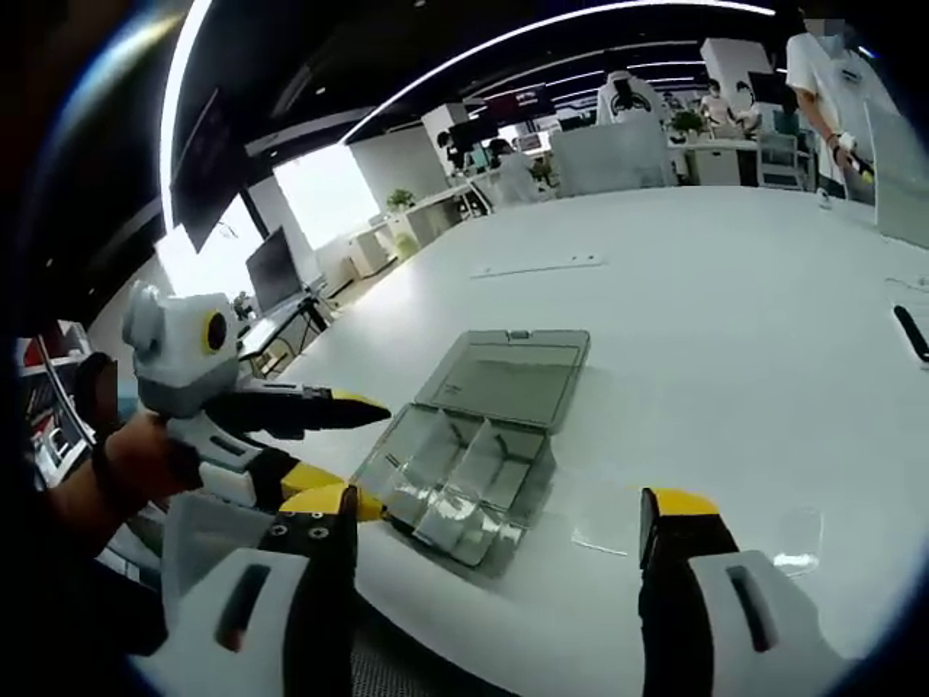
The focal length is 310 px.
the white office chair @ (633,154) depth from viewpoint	0.89m
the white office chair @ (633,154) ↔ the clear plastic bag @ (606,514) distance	1.22m
